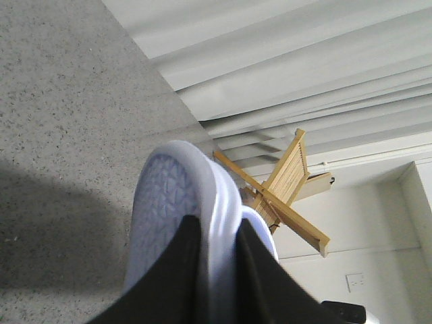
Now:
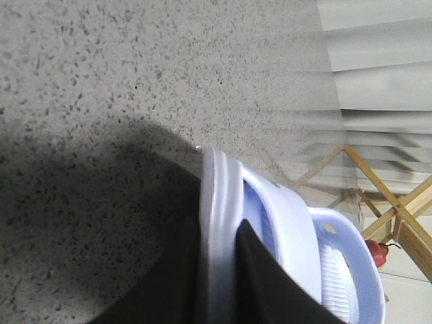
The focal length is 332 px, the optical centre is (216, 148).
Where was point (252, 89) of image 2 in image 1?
[51, 115]
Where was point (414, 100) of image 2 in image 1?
[248, 101]
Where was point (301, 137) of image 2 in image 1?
[141, 149]
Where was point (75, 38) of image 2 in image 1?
out of view
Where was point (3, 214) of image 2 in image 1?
out of view
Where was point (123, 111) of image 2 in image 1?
out of view
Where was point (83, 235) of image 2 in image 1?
out of view
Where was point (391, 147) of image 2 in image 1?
[255, 144]
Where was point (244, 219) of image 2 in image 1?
moved
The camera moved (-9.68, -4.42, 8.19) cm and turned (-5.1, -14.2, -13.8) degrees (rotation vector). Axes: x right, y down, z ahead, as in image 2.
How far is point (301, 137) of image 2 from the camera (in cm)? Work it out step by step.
Match in image 1: (141, 149)
Lens distortion: small
Without the rotation = (141, 149) rotated by (5.1, 14.2, 13.8) degrees = (229, 112)
Parallax in x = 229 - 301 = -72 px
Pixels from centre = 229 - 216 = 13 px
Depth = (focal length · move right - pixels from centre · move ahead) / parallax = (332 · (-9.68) - 13 · 8.19) / (-72) = (-3213.76 - 106.47) / (-72) = -3320.23 / (-72) = 46.1 cm
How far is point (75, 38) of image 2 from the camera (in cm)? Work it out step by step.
Match in image 1: out of view, so can't triangulate
Depth by eye ≈ 13.0 cm
